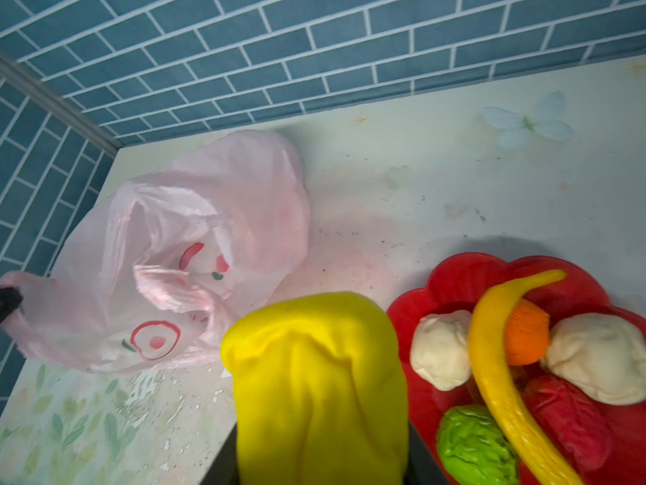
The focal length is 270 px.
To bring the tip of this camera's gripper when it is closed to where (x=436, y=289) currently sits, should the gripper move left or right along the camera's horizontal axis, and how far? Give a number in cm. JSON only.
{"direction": "right", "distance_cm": 13.4}

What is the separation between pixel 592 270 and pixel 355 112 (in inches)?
16.13

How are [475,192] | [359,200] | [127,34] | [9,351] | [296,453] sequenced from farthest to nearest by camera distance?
[9,351] > [127,34] > [359,200] > [475,192] > [296,453]

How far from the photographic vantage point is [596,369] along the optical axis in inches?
8.77

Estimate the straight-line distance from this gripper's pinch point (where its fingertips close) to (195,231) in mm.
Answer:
234

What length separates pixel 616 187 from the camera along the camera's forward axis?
0.343m

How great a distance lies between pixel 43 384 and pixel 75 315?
1.222ft

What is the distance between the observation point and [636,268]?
304 millimetres

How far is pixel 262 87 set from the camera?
55.7 centimetres

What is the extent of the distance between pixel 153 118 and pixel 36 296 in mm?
528

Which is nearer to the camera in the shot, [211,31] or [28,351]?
[28,351]

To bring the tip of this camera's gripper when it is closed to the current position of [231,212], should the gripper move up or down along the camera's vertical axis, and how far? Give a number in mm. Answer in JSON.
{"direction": "up", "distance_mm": 82}

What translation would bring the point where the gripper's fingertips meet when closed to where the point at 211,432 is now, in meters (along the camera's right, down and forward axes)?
(-0.154, 0.195, 0.278)

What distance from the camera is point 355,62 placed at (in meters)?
0.488

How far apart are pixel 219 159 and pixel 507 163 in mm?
395

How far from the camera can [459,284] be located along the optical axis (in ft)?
1.055

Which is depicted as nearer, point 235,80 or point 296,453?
point 296,453

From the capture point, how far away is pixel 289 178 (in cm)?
40.2

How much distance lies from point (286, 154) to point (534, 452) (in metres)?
0.400

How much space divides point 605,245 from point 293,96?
0.537 meters

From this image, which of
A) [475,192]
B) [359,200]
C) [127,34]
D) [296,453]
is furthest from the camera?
[127,34]

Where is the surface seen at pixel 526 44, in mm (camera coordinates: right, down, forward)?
(309, -282, 434)

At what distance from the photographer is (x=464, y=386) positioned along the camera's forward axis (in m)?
0.305

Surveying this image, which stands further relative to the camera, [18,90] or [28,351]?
[18,90]

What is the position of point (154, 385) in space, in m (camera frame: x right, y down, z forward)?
(-0.271, 0.216, 0.425)

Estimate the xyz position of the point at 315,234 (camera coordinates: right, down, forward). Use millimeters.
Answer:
(-12, -10, 444)

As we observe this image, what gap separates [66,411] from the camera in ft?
1.503
